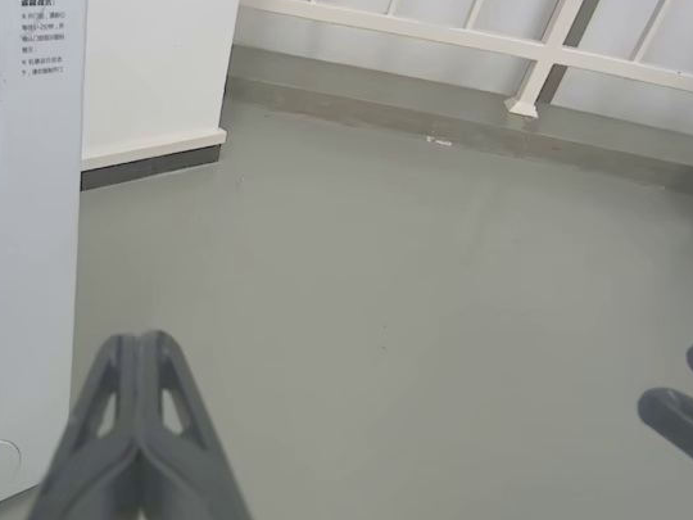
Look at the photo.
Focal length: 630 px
Question: Check which of the surface at (625, 71) and the surface at (646, 297) is farther from the camera.
Answer: surface at (625, 71)

Question: What's the camera depth reading for the surface at (526, 156)? Report lengths in feet. No need to be exact. Leave out the unit.
Answer: 6

Question: the depth at the surface at (263, 244)? Report lengths in feet. No need to be exact. Leave out the unit.
Answer: 4

